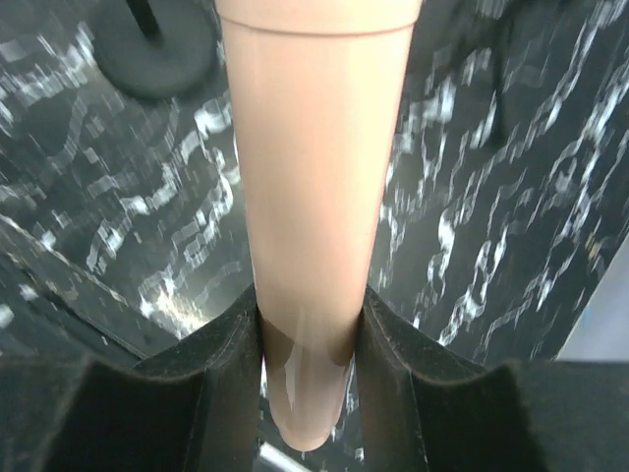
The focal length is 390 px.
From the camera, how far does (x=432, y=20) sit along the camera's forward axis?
0.406 m

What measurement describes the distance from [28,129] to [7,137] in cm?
1.9

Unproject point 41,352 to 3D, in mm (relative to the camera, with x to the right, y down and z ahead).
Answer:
(-245, 101, 341)

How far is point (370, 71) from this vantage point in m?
0.064

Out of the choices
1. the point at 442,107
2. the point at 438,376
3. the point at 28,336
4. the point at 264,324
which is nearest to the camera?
the point at 438,376

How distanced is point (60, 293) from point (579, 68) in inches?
23.19

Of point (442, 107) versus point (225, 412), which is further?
point (442, 107)

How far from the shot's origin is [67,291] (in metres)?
0.350

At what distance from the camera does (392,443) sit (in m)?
0.073

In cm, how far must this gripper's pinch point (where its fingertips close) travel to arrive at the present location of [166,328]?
25.5

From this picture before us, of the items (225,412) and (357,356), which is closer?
(225,412)

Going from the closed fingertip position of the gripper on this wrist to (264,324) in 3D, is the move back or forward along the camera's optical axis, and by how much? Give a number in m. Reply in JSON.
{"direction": "back", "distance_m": 0.034}

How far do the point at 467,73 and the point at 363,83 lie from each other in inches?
16.01

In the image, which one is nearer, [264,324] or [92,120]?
[264,324]

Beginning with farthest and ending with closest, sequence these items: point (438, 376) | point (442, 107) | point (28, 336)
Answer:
point (442, 107)
point (28, 336)
point (438, 376)

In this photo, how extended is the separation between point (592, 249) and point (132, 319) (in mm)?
484

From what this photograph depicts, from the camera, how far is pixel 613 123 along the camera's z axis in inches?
17.01

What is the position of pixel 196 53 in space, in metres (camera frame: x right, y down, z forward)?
(-0.115, -0.180, 0.369)

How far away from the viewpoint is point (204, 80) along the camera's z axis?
1.210 ft

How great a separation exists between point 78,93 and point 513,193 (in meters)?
0.444

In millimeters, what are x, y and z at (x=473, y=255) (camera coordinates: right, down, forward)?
(165, 16, 401)

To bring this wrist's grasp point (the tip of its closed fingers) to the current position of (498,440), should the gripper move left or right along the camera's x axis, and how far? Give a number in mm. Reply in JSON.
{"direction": "right", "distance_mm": 20}

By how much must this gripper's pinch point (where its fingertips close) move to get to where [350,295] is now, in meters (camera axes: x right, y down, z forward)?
(0.011, -0.005, -0.046)

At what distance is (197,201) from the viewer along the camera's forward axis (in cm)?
36.4

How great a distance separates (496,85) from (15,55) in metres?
0.474

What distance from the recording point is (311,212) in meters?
0.080

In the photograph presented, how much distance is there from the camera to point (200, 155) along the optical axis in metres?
0.366
